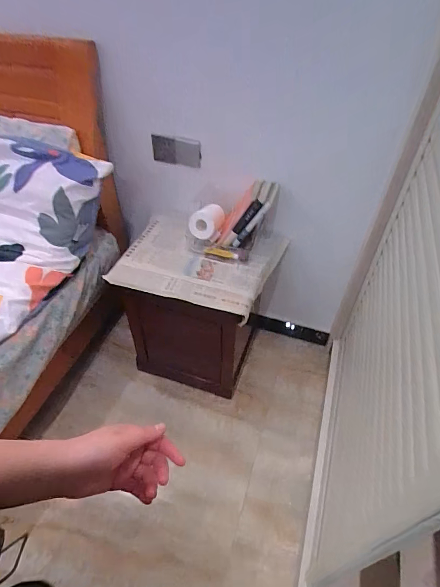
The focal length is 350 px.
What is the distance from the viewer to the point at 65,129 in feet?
3.612

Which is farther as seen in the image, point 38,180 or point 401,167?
point 38,180

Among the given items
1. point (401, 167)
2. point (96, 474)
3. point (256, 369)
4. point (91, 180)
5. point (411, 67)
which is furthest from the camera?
point (256, 369)

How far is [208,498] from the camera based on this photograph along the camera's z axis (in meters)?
1.162

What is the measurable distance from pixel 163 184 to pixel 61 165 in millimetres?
388

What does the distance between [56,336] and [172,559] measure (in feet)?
2.484

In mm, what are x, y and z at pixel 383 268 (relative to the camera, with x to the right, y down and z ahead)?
(505, -77, 1080)

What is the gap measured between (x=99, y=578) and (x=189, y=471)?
0.381 m

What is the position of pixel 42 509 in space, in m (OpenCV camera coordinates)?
(-0.568, 0.691, 1.119)

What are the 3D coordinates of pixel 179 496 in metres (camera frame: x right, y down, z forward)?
(-0.136, 0.679, 1.172)

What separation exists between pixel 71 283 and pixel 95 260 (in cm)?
13.2

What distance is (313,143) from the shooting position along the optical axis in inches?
41.23

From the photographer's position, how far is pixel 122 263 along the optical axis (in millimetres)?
1134

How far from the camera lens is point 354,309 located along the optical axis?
1.294 metres

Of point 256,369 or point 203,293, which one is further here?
point 256,369

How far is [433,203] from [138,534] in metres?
1.279

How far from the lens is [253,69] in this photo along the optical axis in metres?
0.710

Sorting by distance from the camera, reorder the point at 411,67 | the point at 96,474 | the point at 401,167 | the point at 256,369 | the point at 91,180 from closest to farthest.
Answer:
the point at 96,474 → the point at 411,67 → the point at 401,167 → the point at 91,180 → the point at 256,369

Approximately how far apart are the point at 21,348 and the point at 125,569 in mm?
716

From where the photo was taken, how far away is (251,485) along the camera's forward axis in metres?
1.179

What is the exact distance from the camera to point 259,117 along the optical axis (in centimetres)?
95.3

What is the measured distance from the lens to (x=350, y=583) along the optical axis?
88.2 cm

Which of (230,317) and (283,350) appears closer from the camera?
(230,317)
